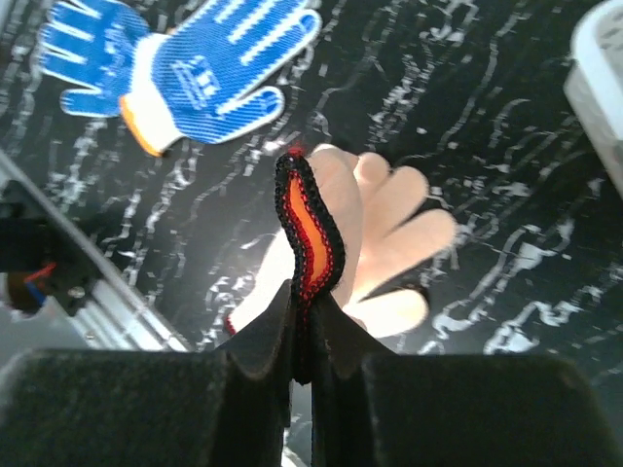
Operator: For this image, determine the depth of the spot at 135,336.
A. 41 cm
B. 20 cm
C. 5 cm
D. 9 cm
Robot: A
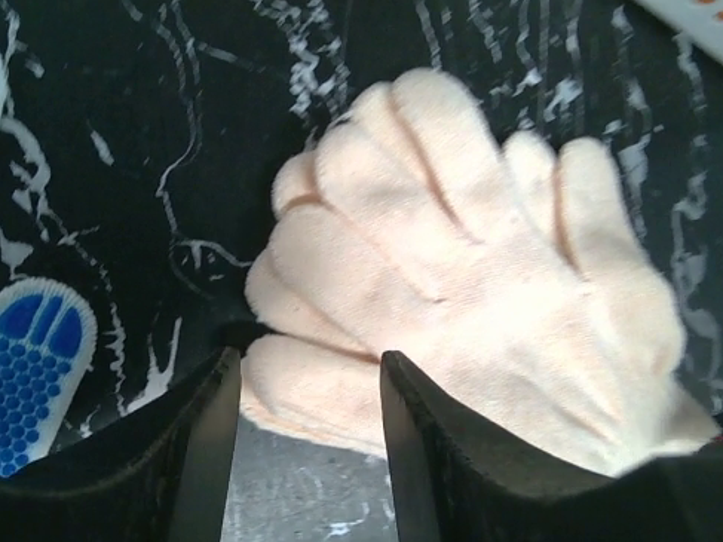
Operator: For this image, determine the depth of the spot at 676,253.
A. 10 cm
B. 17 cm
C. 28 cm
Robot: C
